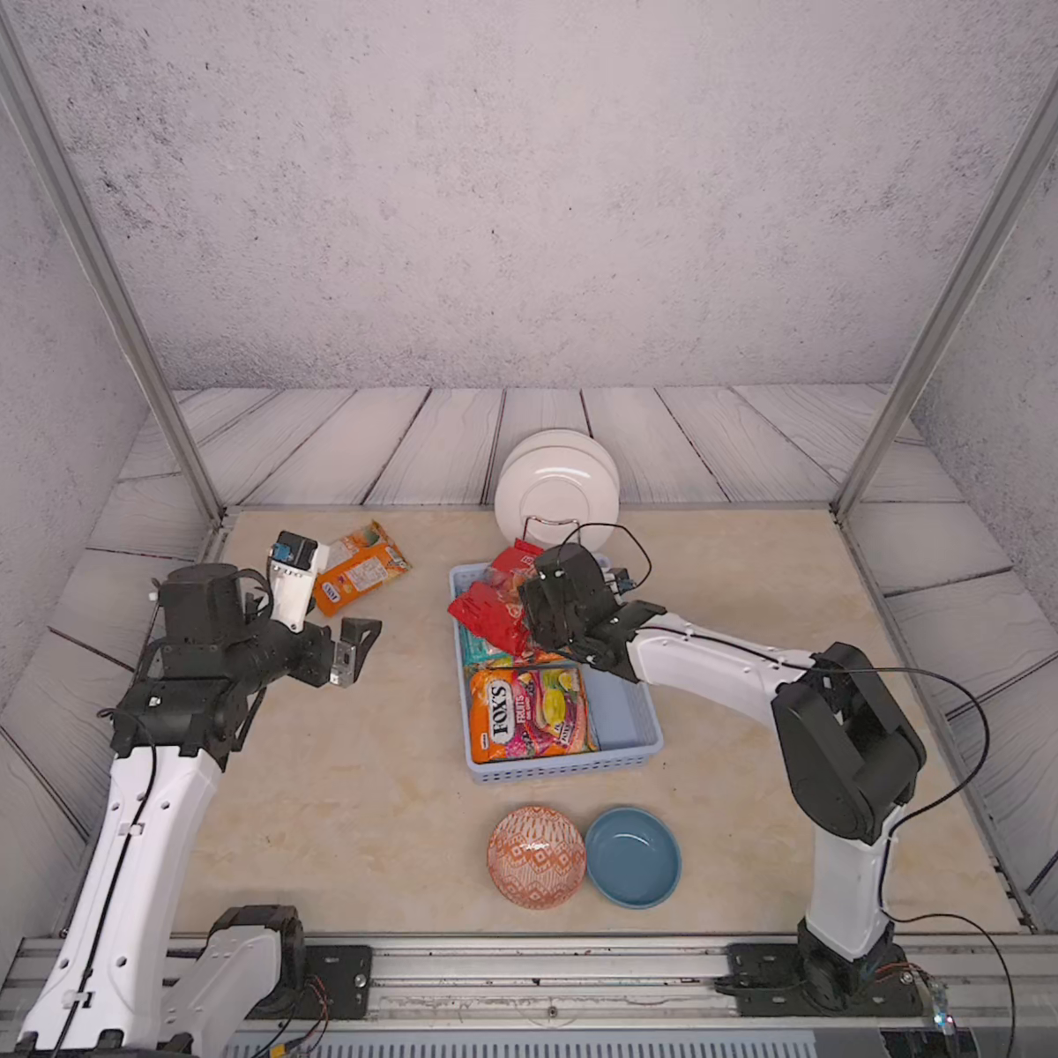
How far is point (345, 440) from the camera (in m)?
1.152
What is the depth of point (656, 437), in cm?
114.9
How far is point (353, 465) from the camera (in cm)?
119.7
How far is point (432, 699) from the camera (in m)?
0.984
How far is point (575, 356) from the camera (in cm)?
103.0
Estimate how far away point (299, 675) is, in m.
0.667
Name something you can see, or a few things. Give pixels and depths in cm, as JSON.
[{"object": "orange Fox's bag", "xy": [517, 712], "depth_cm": 89.6}]
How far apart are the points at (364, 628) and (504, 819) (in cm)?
32.5
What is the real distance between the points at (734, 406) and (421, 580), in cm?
60.0
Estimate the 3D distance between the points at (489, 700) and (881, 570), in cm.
76.7
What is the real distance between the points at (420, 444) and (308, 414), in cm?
19.3
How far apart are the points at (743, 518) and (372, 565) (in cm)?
67.6
